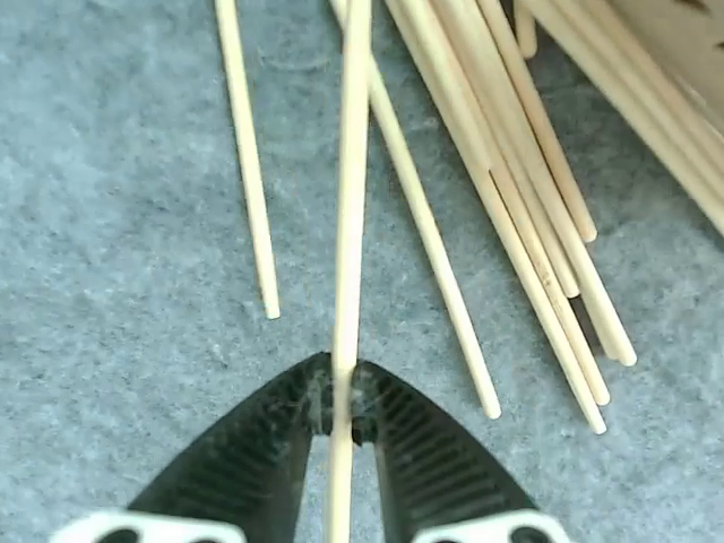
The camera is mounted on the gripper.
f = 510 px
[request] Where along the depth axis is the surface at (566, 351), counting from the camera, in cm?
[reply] 17.8 cm.
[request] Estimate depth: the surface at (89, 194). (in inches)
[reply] 6.6 in.
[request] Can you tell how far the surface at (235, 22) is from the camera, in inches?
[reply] 6.1 in.
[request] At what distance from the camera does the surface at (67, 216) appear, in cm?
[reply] 16.9 cm.
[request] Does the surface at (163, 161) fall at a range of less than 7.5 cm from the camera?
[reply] No.
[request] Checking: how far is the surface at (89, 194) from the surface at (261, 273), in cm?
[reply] 6.1 cm.
